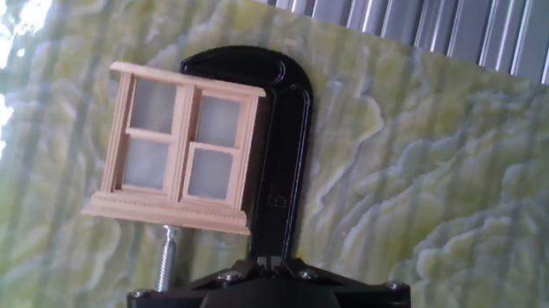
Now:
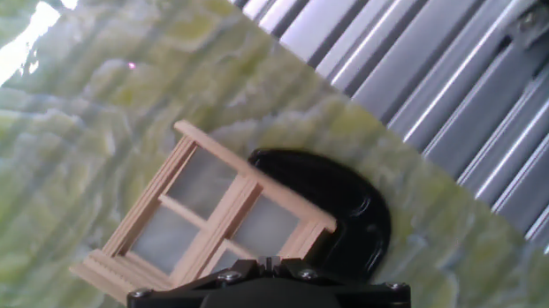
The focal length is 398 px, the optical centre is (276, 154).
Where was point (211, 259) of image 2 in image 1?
[187, 161]
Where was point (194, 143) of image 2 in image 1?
[133, 75]
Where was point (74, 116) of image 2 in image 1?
[32, 101]
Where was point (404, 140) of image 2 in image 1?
[292, 10]
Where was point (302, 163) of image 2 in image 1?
[221, 57]
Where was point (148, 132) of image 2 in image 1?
[95, 89]
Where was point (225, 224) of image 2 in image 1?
[185, 130]
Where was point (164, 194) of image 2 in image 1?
[129, 127]
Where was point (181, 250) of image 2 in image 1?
[163, 166]
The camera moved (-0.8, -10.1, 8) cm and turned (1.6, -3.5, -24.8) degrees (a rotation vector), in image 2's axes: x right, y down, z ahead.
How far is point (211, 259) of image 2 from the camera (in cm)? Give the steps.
Same point in image 1: (187, 161)
Lens distortion: small
Corrected for the turn = (187, 161) rotated by (-1.6, 3.5, 24.8) degrees = (214, 139)
Parallax in y = 139 − 259 = -120 px
Pixels from centre = 139 − 154 = -15 px
Depth = (focal length × move down − pixels from centre × move ahead) ÷ parallax = (398 × (-10.1) − (-15) × 8) ÷ (-120) = (-4019.8 − (-120)) ÷ (-120) = -3899.8 ÷ (-120) = 32.5 cm
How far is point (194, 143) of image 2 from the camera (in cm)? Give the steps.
Same point in image 1: (133, 75)
Lens distortion: small
Corrected for the turn = (133, 75) rotated by (-1.6, 3.5, 24.8) degrees = (203, 41)
Parallax in y = 41 − 143 = -102 px
Pixels from centre = 41 − 154 = -113 px
Depth = (focal length × move down − pixels from centre × move ahead) ÷ parallax = (398 × (-10.1) − (-113) × 8) ÷ (-102) = (-4019.8 − (-904)) ÷ (-102) = -3115.8 ÷ (-102) = 30.5 cm
